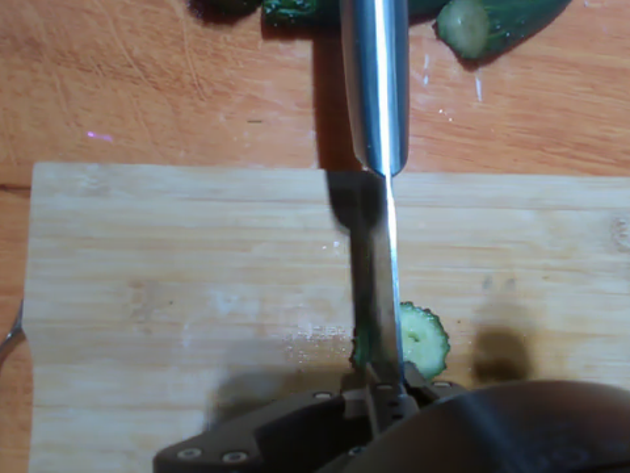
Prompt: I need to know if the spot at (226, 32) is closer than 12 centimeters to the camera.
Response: Nope

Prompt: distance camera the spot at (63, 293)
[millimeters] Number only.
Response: 269

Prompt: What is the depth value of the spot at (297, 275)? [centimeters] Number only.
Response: 27.4

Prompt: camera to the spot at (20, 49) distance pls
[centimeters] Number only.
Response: 29.7

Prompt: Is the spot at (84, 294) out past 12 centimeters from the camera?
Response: Yep

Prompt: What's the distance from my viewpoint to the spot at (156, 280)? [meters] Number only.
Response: 0.271

